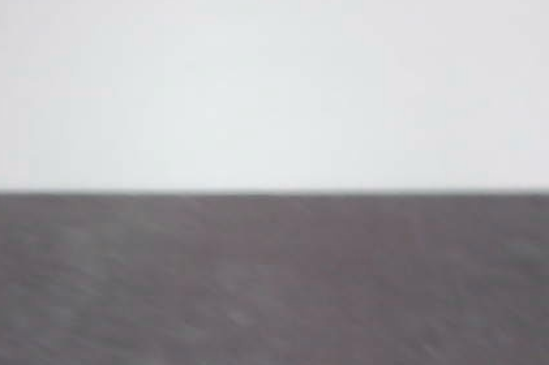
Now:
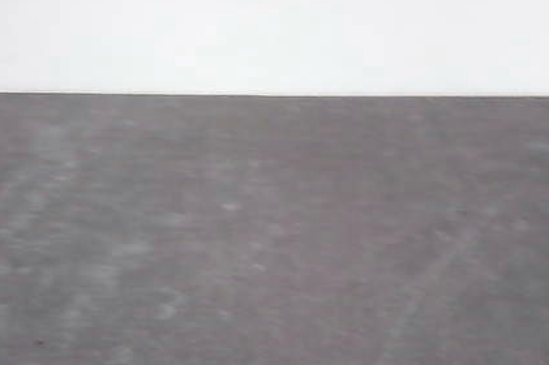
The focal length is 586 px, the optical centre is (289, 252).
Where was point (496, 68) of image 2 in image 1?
[488, 166]
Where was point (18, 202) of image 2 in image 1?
[52, 318]
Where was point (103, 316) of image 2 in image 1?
out of view
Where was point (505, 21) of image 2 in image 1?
[495, 126]
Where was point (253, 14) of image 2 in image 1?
[263, 122]
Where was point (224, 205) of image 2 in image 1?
[238, 318]
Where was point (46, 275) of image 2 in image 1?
out of view
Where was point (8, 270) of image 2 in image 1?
out of view
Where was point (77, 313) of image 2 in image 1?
out of view
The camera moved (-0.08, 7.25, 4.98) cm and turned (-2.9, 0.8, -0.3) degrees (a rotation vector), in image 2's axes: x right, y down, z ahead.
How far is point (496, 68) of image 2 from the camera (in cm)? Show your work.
In image 1: (488, 166)
Lens distortion: small
Without the rotation = (488, 166) rotated by (2.9, -0.8, 0.3) degrees = (481, 137)
Parallax in y = 137 - 68 = 69 px
Pixels from centre = 137 - 252 = -115 px
Depth = (focal length * move down - pixels from centre * move ahead) / parallax = (586 * 7.25 - (-115) * 4.98) / 69 = (4248.5 - (-572.7)) / 69 = 4821.2 / 69 = 69.9 cm
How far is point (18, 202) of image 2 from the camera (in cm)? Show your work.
In image 1: (52, 318)
Lens distortion: small
Without the rotation = (52, 318) rotated by (2.9, -0.8, 0.3) degrees = (43, 287)
Parallax in y = 287 - 202 = 85 px
Pixels from centre = 287 - 252 = 35 px
Depth = (focal length * move down - pixels from centre * move ahead) / parallax = (586 * 7.25 - 35 * 4.98) / 85 = (4248.5 - 174.3) / 85 = 4074.2 / 85 = 47.9 cm
